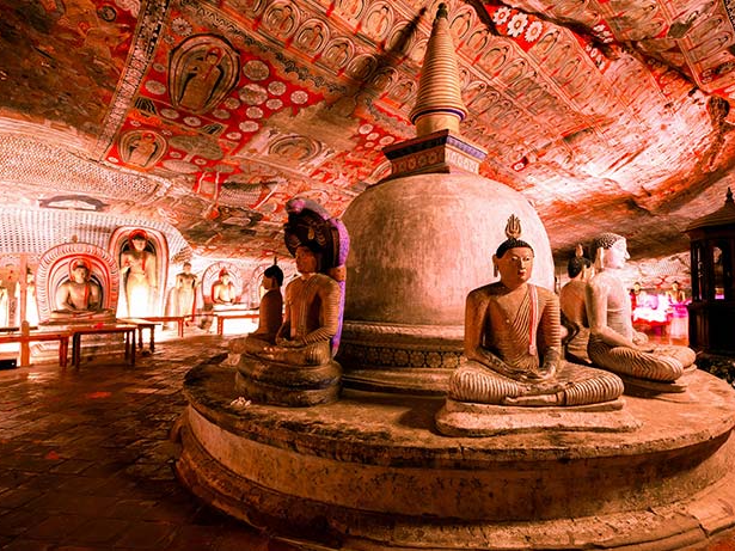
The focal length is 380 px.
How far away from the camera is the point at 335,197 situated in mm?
10214

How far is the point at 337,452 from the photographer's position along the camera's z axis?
2069 mm

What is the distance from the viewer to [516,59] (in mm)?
7012

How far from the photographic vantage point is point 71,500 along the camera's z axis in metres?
2.49

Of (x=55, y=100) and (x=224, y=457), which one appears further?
(x=55, y=100)

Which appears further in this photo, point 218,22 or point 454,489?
point 218,22

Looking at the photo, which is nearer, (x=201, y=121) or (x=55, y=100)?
(x=55, y=100)

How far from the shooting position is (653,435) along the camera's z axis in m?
2.10

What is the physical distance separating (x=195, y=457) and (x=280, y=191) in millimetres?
7607

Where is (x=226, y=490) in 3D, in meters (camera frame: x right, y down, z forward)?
(-0.90, 1.37, 2.43)

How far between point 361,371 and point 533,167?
9125 millimetres

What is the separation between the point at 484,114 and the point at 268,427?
26.0ft

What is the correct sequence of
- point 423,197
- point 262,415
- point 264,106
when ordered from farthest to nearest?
point 264,106 → point 423,197 → point 262,415

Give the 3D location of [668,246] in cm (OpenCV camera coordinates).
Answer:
(1215, -116, 1540)

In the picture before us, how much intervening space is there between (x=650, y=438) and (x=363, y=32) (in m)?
6.44

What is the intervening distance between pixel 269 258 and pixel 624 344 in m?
12.0

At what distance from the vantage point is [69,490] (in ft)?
8.56

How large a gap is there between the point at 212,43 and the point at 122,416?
529 centimetres

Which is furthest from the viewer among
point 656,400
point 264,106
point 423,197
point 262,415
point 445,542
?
point 264,106

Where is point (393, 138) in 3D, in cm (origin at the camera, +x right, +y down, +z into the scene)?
(58, -304, 847)

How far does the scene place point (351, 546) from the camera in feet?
6.47

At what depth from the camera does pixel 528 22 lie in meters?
6.40

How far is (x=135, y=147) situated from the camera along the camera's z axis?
731 centimetres
